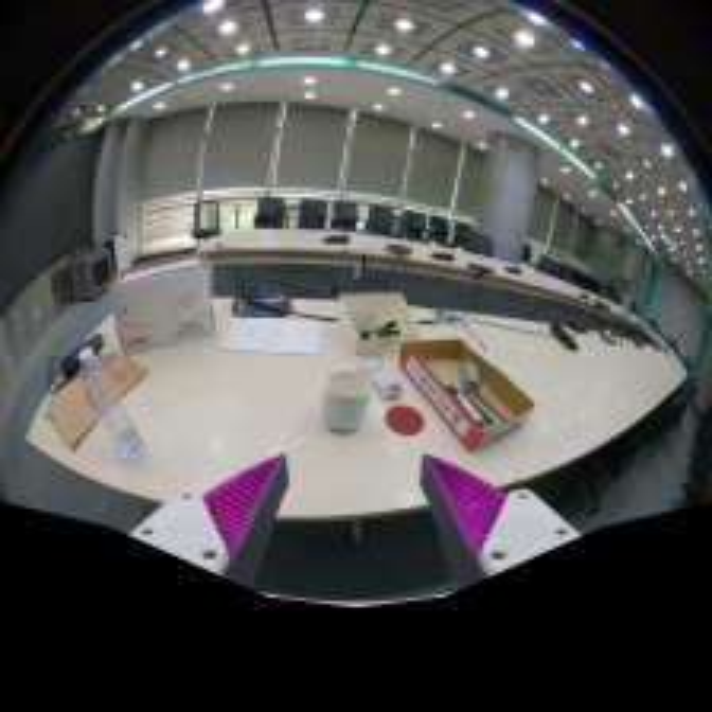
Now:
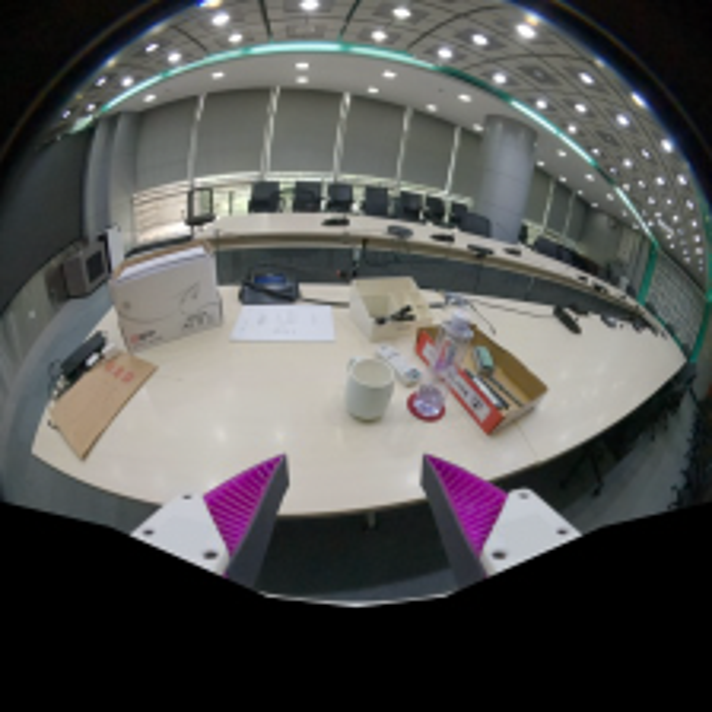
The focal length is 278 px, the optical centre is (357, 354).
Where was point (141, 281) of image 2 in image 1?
[138, 288]
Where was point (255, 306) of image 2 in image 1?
[247, 318]
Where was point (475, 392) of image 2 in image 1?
[456, 408]
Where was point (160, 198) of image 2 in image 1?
[169, 208]
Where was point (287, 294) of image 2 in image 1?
[279, 307]
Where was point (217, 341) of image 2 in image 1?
[207, 350]
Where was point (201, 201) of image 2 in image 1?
[208, 214]
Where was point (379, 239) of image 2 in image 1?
[379, 258]
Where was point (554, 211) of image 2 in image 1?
[558, 230]
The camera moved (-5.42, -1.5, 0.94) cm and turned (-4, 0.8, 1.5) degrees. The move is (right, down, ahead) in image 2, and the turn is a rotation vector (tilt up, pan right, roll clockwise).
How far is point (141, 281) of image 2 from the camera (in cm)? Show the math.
In image 1: (138, 288)
Lens distortion: too large to triangulate
Depth by eye ≈ 51.8 cm
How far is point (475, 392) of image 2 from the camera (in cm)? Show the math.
In image 1: (456, 408)
Lens distortion: too large to triangulate
Depth by eye ≈ 58.0 cm
